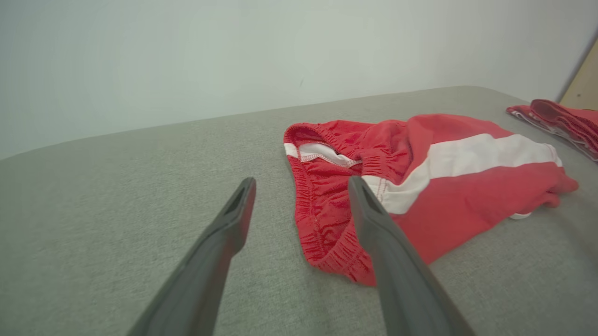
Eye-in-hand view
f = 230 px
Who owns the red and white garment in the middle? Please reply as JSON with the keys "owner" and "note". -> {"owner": null, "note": "The photo can't show who owns the garment."}
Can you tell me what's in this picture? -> A red garment with a white band lies rumpled on a grey-green surface between two dark gripper fingers, with more red fabric at the right edge and a pale wall behind.
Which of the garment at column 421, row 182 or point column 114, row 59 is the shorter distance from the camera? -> The garment at column 421, row 182.
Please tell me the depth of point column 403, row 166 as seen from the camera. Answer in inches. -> Approx. 6.6in.
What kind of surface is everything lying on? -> A flat, grey-green surface
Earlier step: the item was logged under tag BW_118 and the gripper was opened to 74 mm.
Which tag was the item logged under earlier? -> The item was logged under tag BW_118.
